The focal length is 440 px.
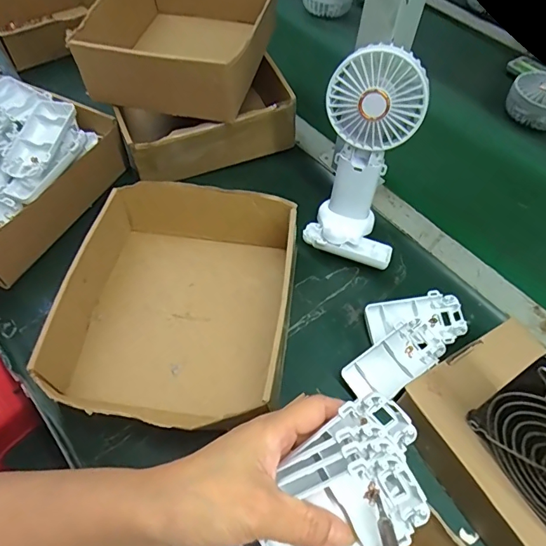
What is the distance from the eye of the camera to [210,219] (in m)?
0.477

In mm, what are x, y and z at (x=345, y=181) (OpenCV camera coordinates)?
(75, -95, 456)

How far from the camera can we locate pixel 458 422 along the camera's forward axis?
33.7cm

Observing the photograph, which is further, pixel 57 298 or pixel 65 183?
pixel 65 183

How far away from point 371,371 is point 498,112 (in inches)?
18.56

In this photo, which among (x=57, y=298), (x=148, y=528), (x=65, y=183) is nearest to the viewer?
(x=148, y=528)

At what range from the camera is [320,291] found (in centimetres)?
45.8

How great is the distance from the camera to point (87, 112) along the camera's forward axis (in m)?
0.510

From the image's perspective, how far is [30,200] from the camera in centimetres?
42.4

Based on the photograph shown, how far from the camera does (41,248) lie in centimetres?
45.8

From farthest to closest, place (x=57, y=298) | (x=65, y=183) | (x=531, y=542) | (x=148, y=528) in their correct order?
(x=65, y=183) → (x=57, y=298) → (x=531, y=542) → (x=148, y=528)

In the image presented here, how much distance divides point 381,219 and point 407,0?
216mm

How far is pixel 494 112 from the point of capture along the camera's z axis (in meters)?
0.644

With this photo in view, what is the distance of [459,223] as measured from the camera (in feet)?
1.907

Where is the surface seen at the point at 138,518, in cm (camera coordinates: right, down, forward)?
(-7.2, 13.2, 23.5)

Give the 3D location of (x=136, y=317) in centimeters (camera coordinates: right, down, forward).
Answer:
(-13.5, 4.4, 43.5)

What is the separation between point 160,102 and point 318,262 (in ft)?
0.800

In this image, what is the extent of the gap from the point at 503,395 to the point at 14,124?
51.0 cm

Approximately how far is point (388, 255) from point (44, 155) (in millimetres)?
367

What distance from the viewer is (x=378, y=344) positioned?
404mm

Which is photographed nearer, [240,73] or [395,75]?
[395,75]

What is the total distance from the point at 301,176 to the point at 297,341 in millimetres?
279

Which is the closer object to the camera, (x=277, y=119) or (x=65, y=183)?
(x=65, y=183)
